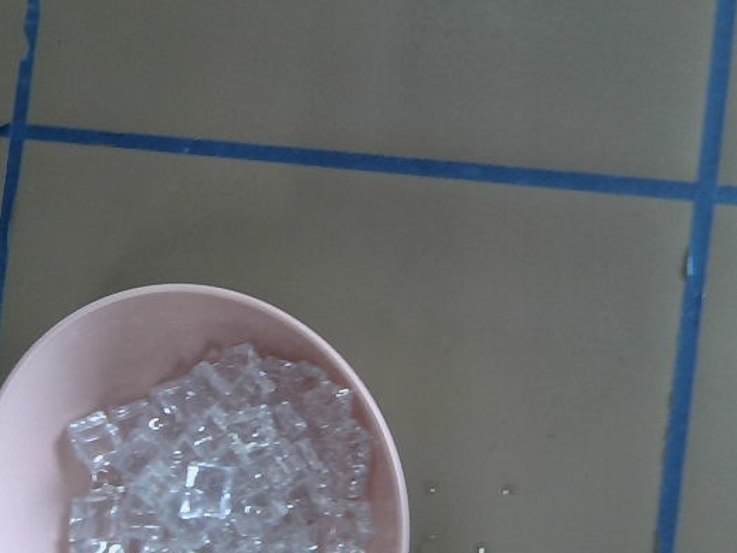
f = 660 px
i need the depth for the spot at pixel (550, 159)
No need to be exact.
About 37cm
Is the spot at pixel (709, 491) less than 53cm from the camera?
Yes
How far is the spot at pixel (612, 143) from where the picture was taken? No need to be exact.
About 36cm
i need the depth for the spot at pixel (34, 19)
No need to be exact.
About 41cm
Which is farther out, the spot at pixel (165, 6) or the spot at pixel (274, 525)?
The spot at pixel (165, 6)
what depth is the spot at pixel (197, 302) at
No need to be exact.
About 30cm
